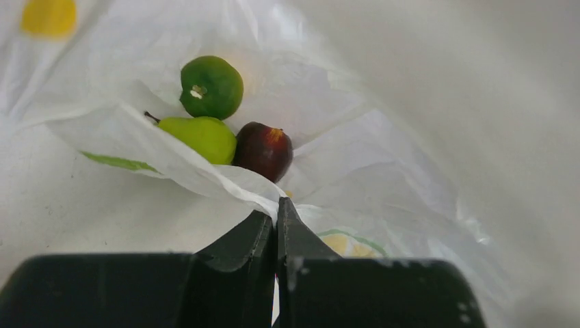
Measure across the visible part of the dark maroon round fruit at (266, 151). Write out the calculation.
Actual span ≈ 5.9 cm
Edges: (236, 138), (291, 162)
Span in pixels = √((291 − 236)² + (162 − 138)²) = 60 px
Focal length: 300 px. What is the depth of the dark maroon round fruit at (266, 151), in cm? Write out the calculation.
Distance = focal length × actual span / span in pixels = 300 × 5.9 / 60 = 29.5 cm
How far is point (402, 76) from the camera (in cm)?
39.9
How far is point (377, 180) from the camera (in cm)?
35.7
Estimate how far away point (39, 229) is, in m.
0.24
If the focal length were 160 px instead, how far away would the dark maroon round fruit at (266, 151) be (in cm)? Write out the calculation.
Distance = focal length × actual span / span in pixels = 160 × 5.9 / 60 = 15.7 cm
